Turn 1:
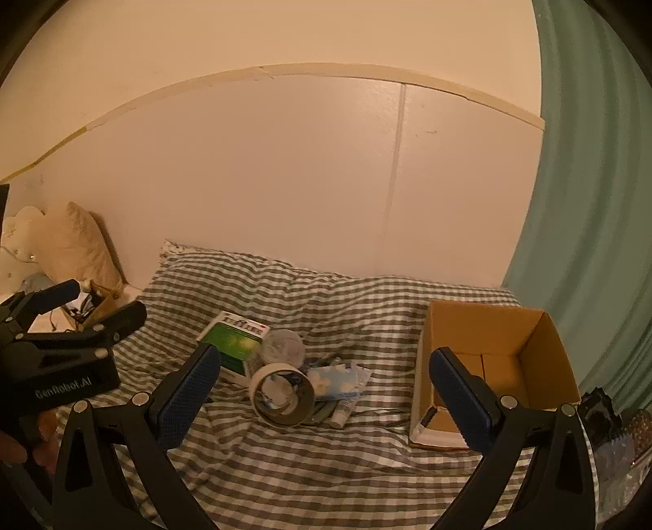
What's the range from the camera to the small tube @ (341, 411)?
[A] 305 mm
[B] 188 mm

[A]

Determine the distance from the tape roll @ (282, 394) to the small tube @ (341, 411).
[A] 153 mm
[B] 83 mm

[B]

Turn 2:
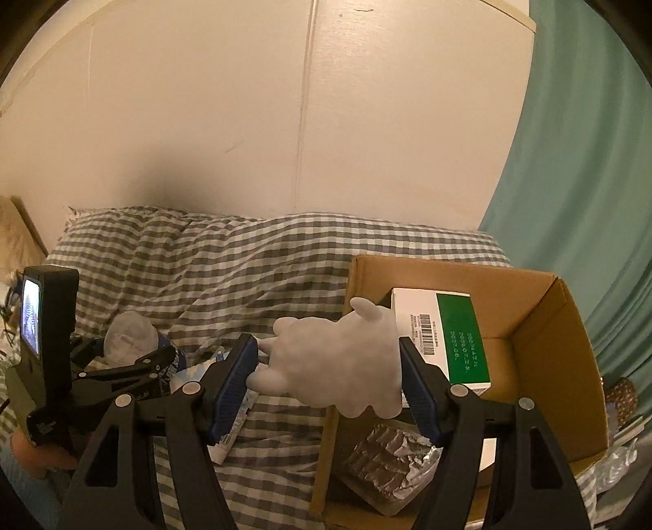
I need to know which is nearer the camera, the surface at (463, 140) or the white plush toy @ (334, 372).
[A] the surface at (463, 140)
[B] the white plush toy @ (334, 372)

[B]

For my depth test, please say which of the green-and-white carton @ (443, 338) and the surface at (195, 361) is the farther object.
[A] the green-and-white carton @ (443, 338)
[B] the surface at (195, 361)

[B]

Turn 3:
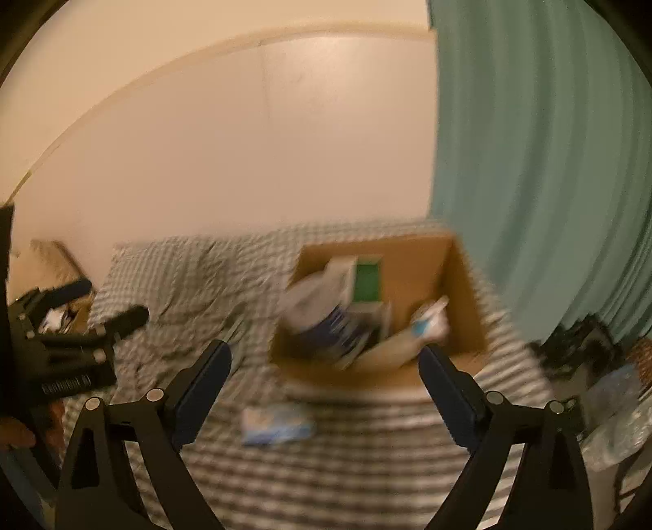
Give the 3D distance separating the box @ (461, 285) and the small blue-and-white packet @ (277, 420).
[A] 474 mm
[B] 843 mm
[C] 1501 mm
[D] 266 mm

[D]

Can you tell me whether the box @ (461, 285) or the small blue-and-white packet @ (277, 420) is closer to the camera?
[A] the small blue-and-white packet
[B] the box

[A]

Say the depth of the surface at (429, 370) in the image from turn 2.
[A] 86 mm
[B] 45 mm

[A]

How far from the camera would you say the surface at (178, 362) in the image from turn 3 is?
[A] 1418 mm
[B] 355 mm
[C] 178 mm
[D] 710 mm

[B]

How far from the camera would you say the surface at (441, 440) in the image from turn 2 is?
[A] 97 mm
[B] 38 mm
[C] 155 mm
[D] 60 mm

[D]

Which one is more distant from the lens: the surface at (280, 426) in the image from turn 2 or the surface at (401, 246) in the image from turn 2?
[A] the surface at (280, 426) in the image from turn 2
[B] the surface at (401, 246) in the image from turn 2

[B]

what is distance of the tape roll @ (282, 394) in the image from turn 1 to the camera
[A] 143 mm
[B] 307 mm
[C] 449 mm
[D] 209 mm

[B]

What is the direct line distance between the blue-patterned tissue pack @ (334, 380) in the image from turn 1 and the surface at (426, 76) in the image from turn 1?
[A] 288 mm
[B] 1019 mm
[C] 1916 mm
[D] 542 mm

[D]

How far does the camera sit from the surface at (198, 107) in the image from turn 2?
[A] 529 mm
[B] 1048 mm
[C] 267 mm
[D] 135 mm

[C]

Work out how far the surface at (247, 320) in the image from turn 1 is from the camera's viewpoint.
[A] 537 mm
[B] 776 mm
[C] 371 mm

[C]

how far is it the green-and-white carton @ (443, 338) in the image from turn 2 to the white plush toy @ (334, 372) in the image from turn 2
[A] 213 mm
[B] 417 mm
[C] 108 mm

[C]

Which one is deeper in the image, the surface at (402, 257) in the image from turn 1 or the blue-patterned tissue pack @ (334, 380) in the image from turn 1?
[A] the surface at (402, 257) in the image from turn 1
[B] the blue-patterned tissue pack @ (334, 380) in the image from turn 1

[A]

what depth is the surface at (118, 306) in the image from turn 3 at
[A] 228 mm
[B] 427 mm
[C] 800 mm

[B]

